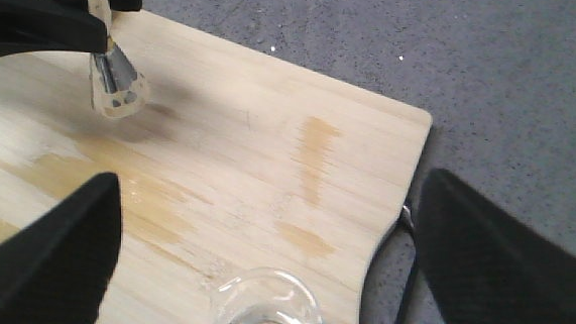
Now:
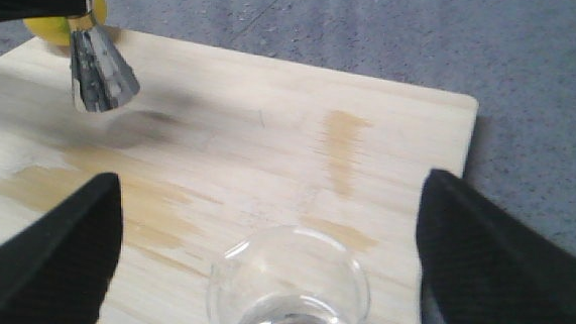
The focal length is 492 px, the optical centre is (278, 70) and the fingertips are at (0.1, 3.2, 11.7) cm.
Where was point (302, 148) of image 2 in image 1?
[281, 154]
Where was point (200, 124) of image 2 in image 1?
[195, 122]
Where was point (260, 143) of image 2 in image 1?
[246, 146]
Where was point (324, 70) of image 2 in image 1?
[306, 70]
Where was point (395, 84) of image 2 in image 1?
[365, 92]
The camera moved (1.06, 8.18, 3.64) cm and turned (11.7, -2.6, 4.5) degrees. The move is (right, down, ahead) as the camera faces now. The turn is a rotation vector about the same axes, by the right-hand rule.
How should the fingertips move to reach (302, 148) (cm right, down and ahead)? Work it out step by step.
In image 1: (281, 154)
Lens distortion: small
Without the rotation = (281, 154) rotated by (-11.7, 2.6, -4.5) degrees = (315, 261)
Parallax in y = 261 - 148 = 113 px
Pixels from centre = 261 - 70 = 191 px
Depth = (focal length · move down - pixels from centre · move ahead) / parallax = (492 · 8.18 - 191 · 3.64) / 113 = (4024.56 - 695.24) / 113 = 3329.32 / 113 = 29.5 cm
Right of the camera = (x - centre x) · depth / focal length = (302 - 278) · 29.5 / 492 = 1.4 cm
Down from the camera = (y - centre y) · depth / focal length = (148 - 70) · 29.5 / 492 = 4.7 cm
From the fingertips = (right, down, depth) - fingertips = (1.4, 4.7, 29.5) - (0.1, 3.2, 11.7) = (1.3, 1.5, 17.8) cm
Is that point where the fingertips would close? no
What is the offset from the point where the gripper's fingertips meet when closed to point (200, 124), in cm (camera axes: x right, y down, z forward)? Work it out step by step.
In image 1: (195, 122)
Lens distortion: small
Without the rotation = (195, 122) rotated by (-11.7, 2.6, -4.5) degrees = (223, 232)
Parallax in y = 232 - 124 = 108 px
Pixels from centre = 232 - 70 = 162 px
Depth = (focal length · move down - pixels from centre · move ahead) / parallax = (492 · 8.18 - 162 · 3.64) / 108 = (4024.56 - 589.68) / 108 = 3434.88 / 108 = 31.8 cm
Right of the camera = (x - centre x) · depth / focal length = (200 - 278) · 31.8 / 492 = -5.0 cm
Down from the camera = (y - centre y) · depth / focal length = (124 - 70) · 31.8 / 492 = 3.5 cm
From the fingertips = (right, down, depth) - fingertips = (-5.0, 3.5, 31.8) - (0.1, 3.2, 11.7) = (-5.1, 0.3, 20.1) cm
Is that point where the fingertips would close? no
